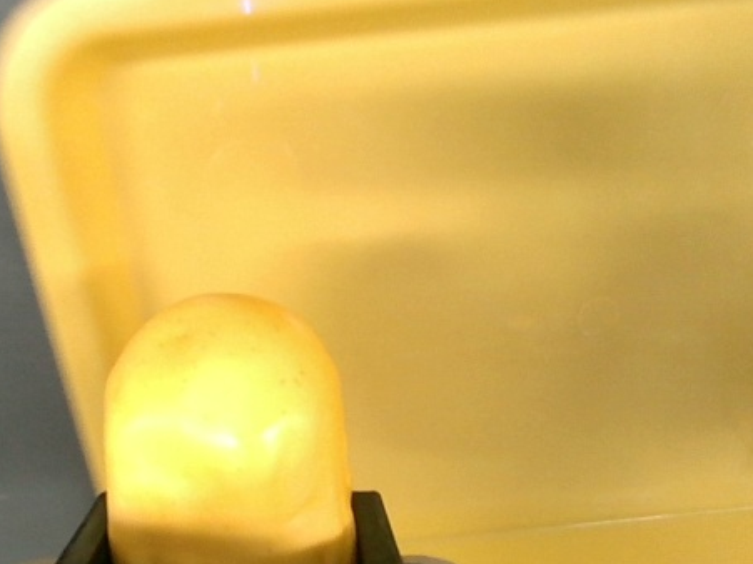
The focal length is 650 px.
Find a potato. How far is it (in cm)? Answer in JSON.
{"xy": [224, 484], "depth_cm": 12.9}
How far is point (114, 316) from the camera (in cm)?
22.2
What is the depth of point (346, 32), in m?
0.199
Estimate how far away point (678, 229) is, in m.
0.232
